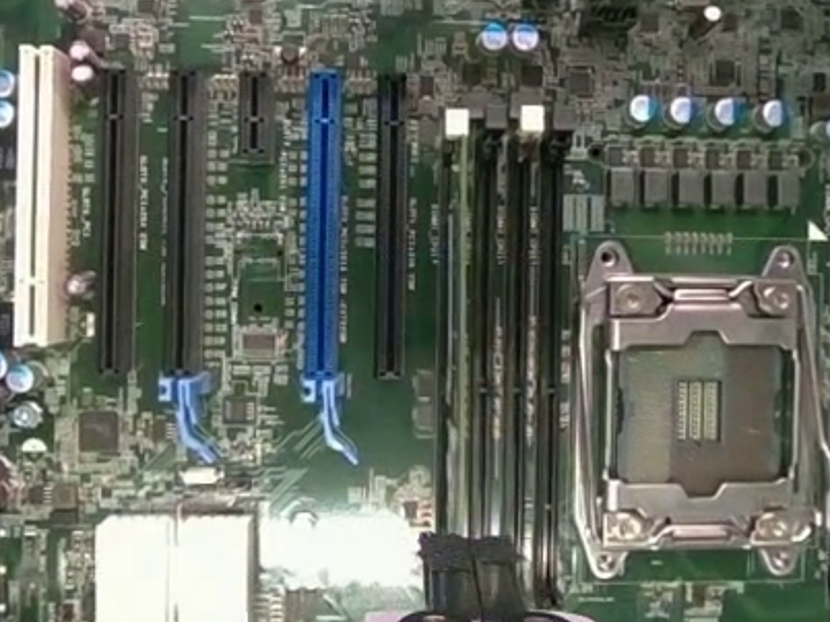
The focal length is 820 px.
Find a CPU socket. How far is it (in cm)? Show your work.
Pixel: (700, 428)
Edges: (698, 275), (705, 548)
Size in the image = √((705 − 698)² + (548 − 275)²) = 273 px
Actual size ≈ 8.4 cm
Distance = focal length × actual size / size in the image = 820 × 8.4 / 273 = 25.2 cm
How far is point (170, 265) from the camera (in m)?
0.24
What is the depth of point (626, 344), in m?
0.24
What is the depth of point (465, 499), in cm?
24.8
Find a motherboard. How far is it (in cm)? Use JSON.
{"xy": [352, 253], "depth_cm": 24.9}
